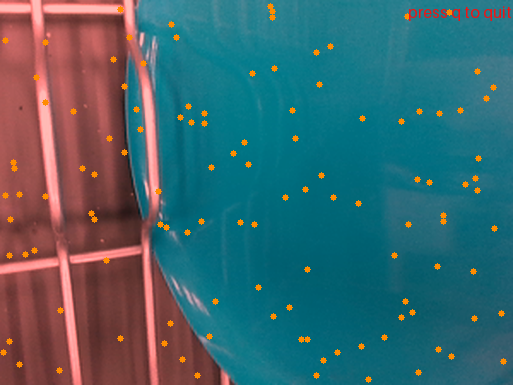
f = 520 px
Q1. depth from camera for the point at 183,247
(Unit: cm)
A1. 20.5

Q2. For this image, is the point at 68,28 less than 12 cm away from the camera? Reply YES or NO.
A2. NO.

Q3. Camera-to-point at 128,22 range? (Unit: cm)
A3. 19.4

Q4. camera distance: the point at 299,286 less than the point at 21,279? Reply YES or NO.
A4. YES.

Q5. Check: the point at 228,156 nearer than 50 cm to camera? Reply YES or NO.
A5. YES.

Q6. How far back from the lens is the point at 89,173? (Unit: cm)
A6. 21.4

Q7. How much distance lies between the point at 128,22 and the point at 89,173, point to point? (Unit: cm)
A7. 6.2

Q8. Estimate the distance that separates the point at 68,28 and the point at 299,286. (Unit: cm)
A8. 13.0

